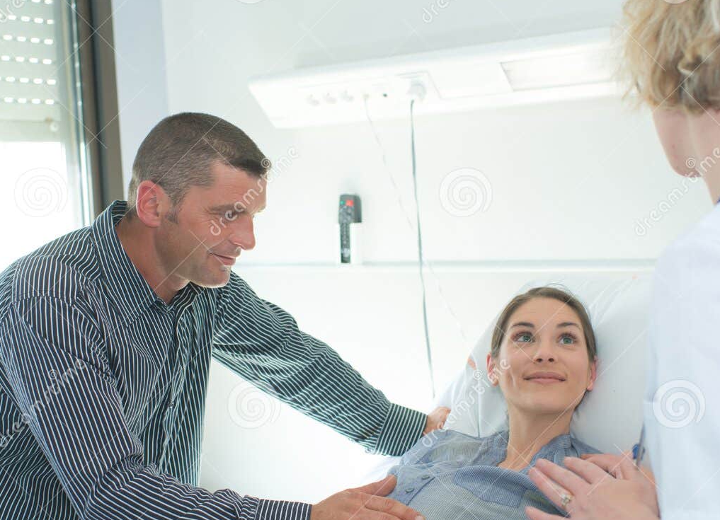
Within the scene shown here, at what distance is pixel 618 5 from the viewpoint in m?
2.36

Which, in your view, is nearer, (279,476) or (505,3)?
(505,3)

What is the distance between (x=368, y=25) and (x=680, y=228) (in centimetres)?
116

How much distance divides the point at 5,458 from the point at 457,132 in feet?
5.29

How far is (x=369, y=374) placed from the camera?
295 cm

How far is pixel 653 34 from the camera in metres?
1.01

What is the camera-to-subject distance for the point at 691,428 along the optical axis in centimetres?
82

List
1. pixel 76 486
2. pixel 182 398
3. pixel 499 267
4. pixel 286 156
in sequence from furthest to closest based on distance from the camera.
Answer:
pixel 286 156 > pixel 499 267 > pixel 182 398 > pixel 76 486

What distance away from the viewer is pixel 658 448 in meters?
0.87

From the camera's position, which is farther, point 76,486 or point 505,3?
point 505,3

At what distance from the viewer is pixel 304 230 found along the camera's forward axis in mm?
3096

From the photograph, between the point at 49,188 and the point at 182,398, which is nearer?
the point at 182,398

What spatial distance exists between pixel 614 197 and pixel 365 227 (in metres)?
0.84

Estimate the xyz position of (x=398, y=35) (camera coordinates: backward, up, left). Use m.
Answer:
(-2.77, 0.68, -0.12)

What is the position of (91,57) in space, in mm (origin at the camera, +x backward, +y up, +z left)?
(-3372, 749, 996)

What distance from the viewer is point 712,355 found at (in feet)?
2.64

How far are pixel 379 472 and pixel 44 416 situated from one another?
919mm

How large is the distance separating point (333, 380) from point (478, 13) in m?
1.22

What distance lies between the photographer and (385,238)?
2.89 meters

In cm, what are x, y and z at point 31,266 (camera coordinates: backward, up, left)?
(-162, -1, 59)

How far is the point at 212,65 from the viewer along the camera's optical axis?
328 centimetres

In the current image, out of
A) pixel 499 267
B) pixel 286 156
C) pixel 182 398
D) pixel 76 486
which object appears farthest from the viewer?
pixel 286 156

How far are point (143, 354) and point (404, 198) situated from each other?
1.30 metres
